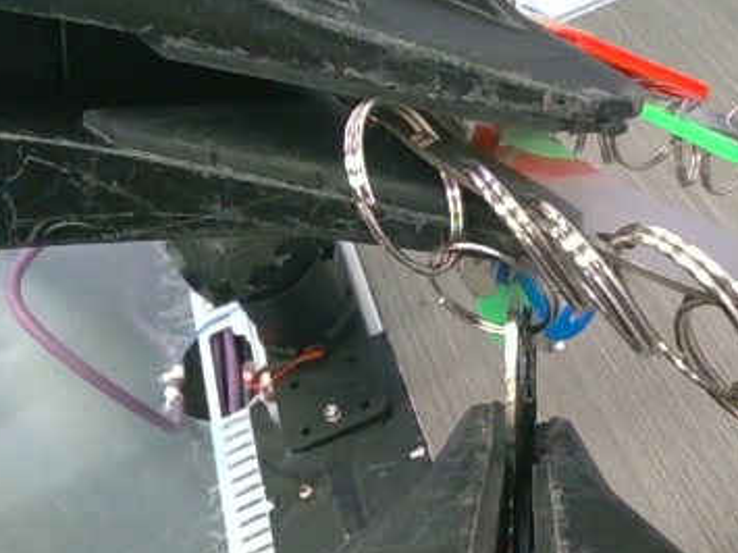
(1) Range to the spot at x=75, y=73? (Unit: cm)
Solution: approx. 13.8 cm
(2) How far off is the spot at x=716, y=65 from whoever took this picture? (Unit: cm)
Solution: approx. 66.3 cm
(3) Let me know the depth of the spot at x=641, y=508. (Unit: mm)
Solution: approx. 456 mm
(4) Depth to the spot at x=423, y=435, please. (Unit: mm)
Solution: approx. 543 mm
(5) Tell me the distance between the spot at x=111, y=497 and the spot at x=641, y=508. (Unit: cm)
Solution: approx. 33.9 cm
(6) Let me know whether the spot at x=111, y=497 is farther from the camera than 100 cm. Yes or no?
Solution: no
